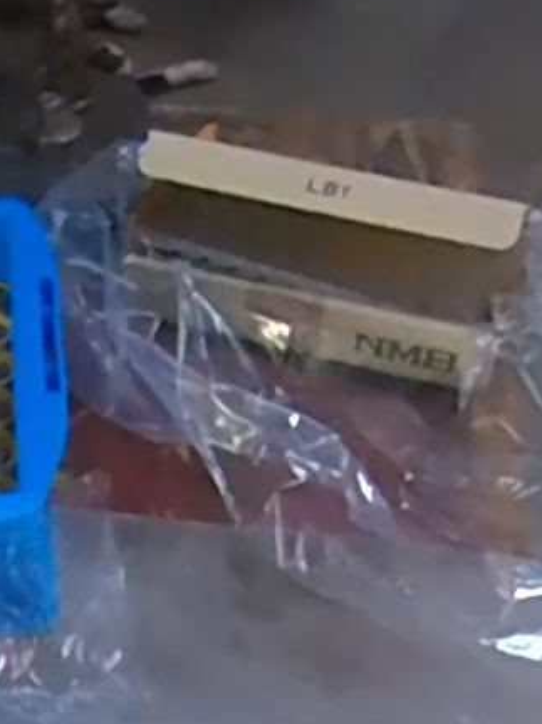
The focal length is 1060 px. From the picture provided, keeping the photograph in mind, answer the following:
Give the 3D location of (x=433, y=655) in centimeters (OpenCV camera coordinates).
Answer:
(8.0, 14.4, 51.4)

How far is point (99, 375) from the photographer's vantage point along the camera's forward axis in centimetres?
63.8

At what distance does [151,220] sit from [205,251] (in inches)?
1.54

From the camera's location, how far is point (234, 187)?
654mm

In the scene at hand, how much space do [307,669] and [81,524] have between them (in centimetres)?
14.6

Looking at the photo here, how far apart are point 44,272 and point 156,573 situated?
0.569ft

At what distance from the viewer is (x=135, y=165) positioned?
0.67 meters

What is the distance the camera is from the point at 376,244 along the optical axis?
0.64 meters

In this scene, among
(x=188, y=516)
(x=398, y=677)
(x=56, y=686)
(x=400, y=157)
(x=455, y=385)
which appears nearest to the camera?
(x=56, y=686)

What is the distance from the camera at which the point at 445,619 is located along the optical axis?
535 mm

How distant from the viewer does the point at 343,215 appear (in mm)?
634

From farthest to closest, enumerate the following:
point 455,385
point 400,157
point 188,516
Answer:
point 400,157 > point 455,385 > point 188,516

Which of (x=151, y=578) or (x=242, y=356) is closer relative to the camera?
(x=151, y=578)

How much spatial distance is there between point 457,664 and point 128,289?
1.007 feet

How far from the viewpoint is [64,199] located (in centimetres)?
68.0

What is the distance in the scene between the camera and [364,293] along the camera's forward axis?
66.7 centimetres

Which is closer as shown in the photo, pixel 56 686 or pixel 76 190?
pixel 56 686

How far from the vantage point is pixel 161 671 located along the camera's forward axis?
0.51 meters

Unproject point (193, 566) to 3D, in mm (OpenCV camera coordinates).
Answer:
(-42, 111, 565)

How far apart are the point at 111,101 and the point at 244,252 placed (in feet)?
0.75

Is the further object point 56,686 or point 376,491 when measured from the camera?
point 376,491

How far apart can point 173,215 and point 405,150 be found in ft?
0.94

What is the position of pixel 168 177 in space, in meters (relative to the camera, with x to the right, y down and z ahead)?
(-0.063, -0.112, 0.660)
